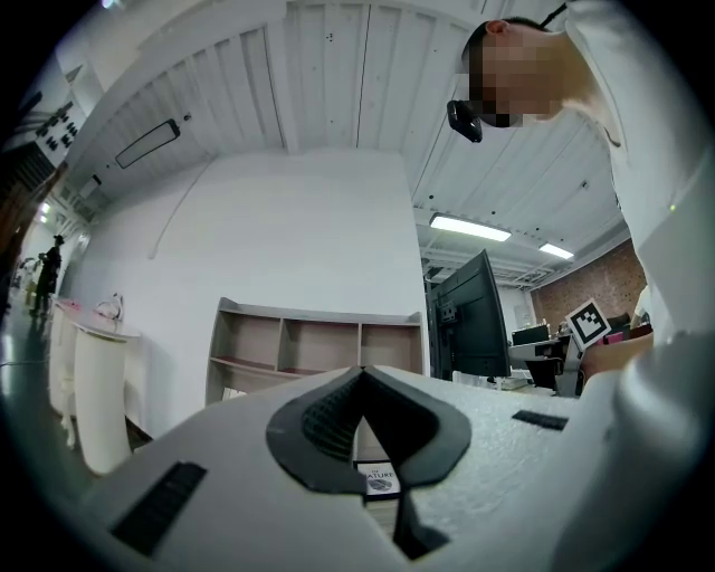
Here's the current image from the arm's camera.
[request] Not the pixel distance, the real one: how far is the point at (220, 175) from the point at (501, 270) in centimetres? Format: JSON
[reply] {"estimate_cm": 522.6}
[request] Not the pixel distance, the real one: how far is the point at (439, 182) from the point at (384, 202) in centimetres? Format: JSON
[reply] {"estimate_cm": 115.4}
[request] Not the pixel distance, the real one: how far is the point at (288, 255) from the point at (406, 337) in centimetres? Format: JSON
[reply] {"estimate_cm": 74.4}
[request] Guess how far the point at (439, 182) is from the lens. Give it in centimetres. Format: JSON
[reply] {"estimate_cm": 168.8}
[request] Let me know how far beyond the point at (384, 202) the point at (501, 270) sits along the viewing direction. Give it in centimetres. Format: JSON
[reply] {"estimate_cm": 226.9}
